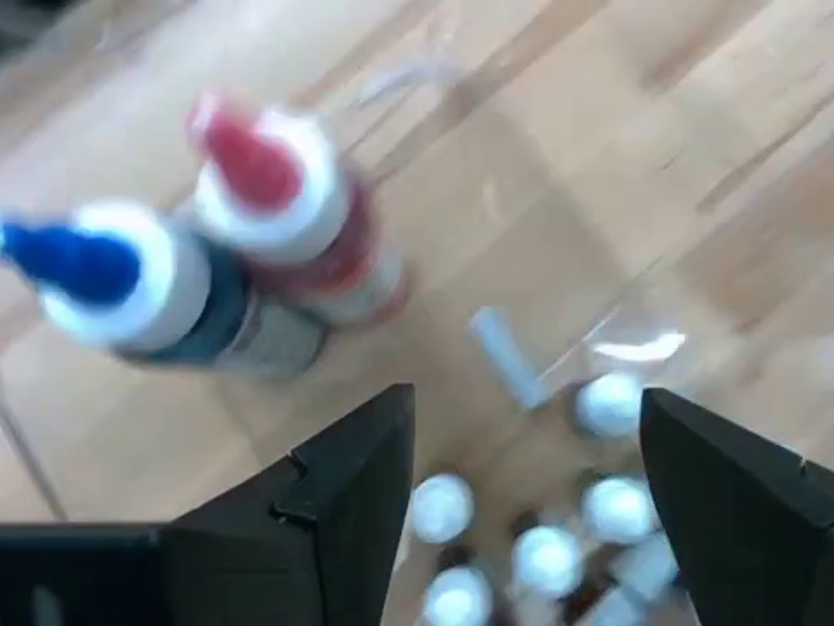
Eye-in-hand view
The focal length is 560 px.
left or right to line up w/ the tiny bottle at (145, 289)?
Left
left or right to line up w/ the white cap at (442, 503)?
Left
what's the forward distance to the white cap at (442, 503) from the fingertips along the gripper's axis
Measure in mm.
Around 53 mm
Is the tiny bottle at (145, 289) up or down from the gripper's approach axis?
Up
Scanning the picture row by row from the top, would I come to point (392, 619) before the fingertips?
No
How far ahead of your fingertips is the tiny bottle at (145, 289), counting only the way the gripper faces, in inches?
Around 0.3 in
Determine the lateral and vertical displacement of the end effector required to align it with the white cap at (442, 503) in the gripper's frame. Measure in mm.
Left 25 mm and down 62 mm
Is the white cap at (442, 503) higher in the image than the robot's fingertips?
No
